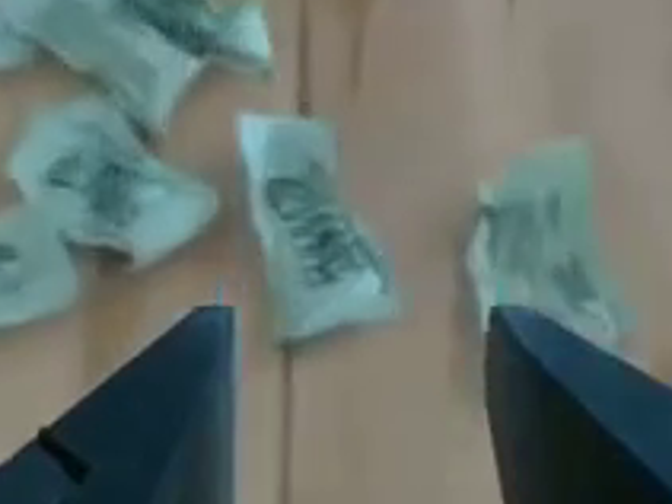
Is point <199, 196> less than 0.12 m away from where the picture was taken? no
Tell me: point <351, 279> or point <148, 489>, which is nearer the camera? point <148, 489>
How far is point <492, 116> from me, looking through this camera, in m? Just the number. 0.253
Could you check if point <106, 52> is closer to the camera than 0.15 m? no
